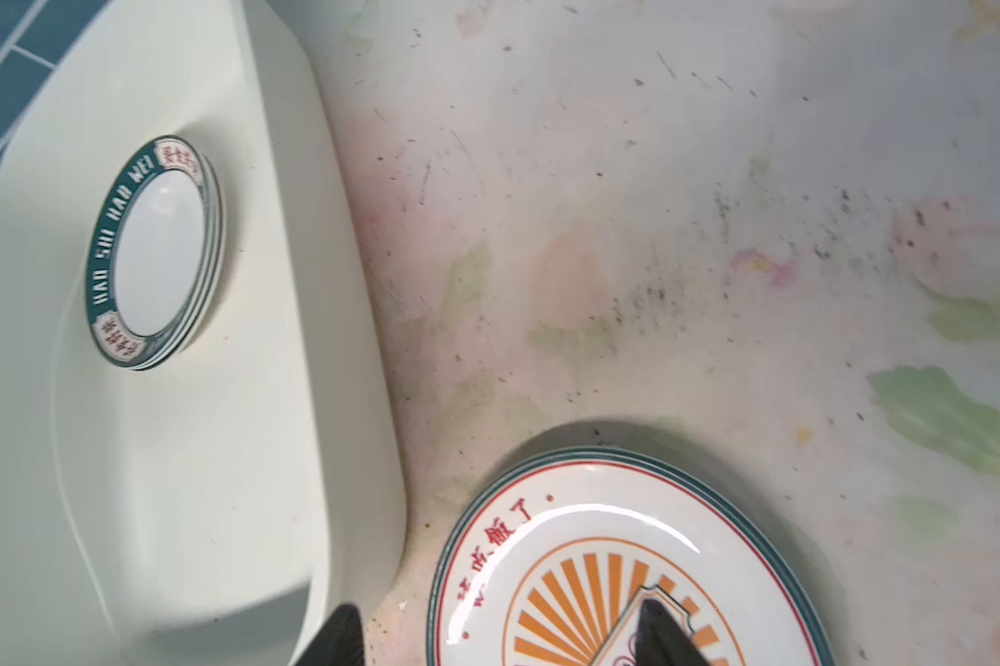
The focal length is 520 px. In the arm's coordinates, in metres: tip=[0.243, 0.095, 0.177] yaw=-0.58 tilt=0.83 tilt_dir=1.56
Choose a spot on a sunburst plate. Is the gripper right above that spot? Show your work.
Sunburst plate: at (770, 609)
Spot straight below the gripper: (663, 520)
Error right in the picture ≈ 0.039 m
Error up in the picture ≈ -0.028 m
Picture right, in the arm's axes = (cos(yaw), sin(yaw)) = (cos(-0.58), sin(-0.58)) = (0.836, -0.548)
Picture up, in the arm's axes = (-sin(yaw), cos(yaw)) = (0.548, 0.836)
Move = error right × picture right + error up × picture up = 0.039 × (0.836, -0.548) + (-0.028) × (0.548, 0.836) = (0.017, -0.045) m
Target = tip + move = (0.243, 0.095) + (0.017, -0.045) = (0.260, 0.050) m
Distance to move = √(0.017² + (-0.045)²) = 0.048 m
Lined up (within 0.02 m)? 0.048 ≥ 0.02, so no
